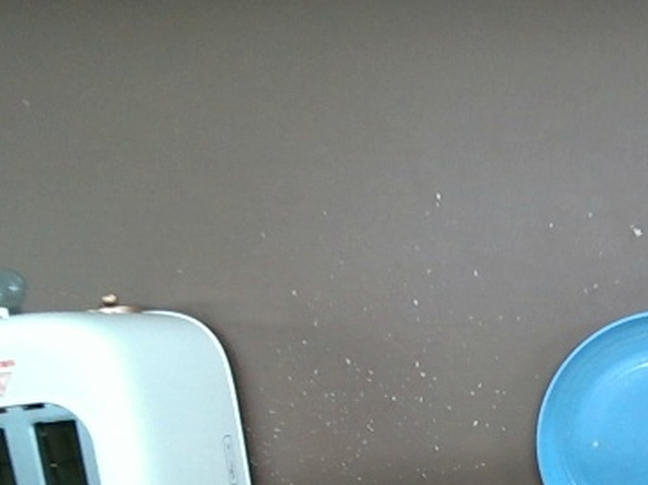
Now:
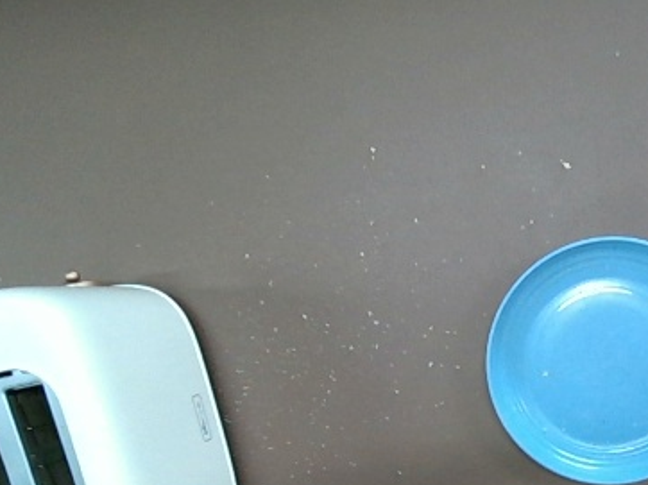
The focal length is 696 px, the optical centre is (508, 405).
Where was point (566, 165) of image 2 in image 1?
[637, 232]
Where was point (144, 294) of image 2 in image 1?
[182, 324]
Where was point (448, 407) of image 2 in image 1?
[489, 469]
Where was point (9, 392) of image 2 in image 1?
[37, 425]
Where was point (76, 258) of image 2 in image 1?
[114, 280]
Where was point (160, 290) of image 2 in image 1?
[198, 320]
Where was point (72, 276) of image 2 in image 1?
[109, 299]
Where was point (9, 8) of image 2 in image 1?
[76, 16]
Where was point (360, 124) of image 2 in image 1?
[428, 169]
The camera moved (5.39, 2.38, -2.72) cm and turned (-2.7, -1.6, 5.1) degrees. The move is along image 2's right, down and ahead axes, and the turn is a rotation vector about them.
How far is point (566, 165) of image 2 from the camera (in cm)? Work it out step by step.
In image 1: (637, 232)
Lens distortion: small
With the camera's turn undone = (637, 232) rotated by (2.7, 1.6, -5.1) degrees = (641, 184)
Parallax in x = 641 − 566 = 75 px
Pixels from centre = 641 − 508 = 133 px
Depth = (focal length × move right − pixels from centre × move ahead) ÷ parallax = (696 × 5.39 − 133 × (-2.72)) ÷ 75 = (3751.44 − (-361.76)) ÷ 75 = 4113.2 ÷ 75 = 54.8 cm
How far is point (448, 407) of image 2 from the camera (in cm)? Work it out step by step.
In image 1: (489, 469)
Lens distortion: small
With the camera's turn undone = (489, 469) rotated by (2.7, 1.6, -5.1) degrees = (513, 437)
Parallax in x = 513 − 448 = 65 px
Pixels from centre = 513 − 508 = 5 px
Depth = (focal length × move right − pixels from centre × move ahead) ÷ parallax = (696 × 5.39 − 5 × (-2.72)) ÷ 65 = (3751.44 − (-13.6)) ÷ 65 = 3765.04 ÷ 65 = 57.9 cm
